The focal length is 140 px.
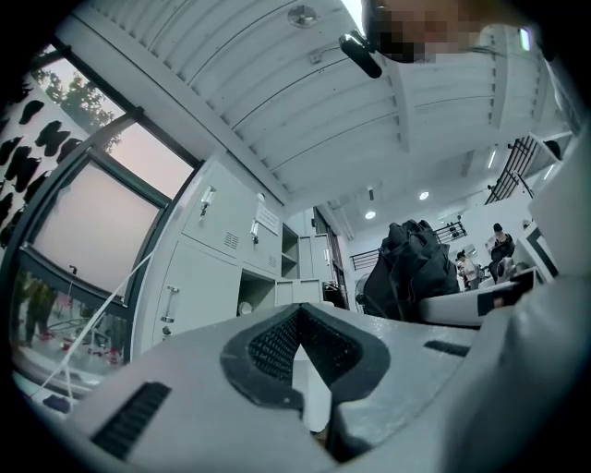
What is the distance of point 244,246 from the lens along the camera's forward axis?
65.3cm

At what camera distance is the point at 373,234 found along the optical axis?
630.7cm

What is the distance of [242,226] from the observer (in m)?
0.681

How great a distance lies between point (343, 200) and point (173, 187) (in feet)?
17.165

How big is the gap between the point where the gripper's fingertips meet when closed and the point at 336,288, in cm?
267.7

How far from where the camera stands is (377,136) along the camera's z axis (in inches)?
54.35

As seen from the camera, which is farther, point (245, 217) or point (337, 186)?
point (337, 186)

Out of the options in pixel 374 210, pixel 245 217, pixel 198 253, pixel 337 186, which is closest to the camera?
pixel 198 253

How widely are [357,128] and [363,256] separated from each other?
19.518 ft

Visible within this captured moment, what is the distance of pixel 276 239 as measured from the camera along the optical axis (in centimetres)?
91.6

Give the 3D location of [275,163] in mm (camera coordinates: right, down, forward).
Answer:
(-278, -961, 1741)

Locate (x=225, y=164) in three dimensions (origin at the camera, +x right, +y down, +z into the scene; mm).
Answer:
(-743, -744, 1285)

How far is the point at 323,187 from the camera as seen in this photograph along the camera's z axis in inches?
76.78

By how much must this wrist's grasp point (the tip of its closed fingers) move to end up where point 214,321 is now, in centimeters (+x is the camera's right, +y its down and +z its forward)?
(-29.6, 25.3, 29.4)

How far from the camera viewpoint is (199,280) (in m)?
0.413

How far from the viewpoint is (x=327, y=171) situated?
1.853m

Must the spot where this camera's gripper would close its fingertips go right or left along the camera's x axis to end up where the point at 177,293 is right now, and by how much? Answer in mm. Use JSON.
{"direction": "left", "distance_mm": 374}

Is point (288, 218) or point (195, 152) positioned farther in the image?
point (288, 218)

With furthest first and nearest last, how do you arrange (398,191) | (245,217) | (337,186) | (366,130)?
(398,191)
(337,186)
(366,130)
(245,217)

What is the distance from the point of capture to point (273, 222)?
947mm

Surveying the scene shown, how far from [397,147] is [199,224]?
2320 millimetres

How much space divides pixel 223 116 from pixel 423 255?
1925mm

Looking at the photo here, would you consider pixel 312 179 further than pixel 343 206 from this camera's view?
No

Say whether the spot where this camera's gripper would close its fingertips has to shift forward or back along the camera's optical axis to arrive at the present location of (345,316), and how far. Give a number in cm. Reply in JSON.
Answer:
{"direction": "back", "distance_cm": 2.8}

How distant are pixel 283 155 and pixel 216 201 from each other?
1394 millimetres

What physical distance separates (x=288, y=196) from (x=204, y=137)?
139.7cm

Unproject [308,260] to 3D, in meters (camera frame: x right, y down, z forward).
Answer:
(0.101, 0.207, 1.112)
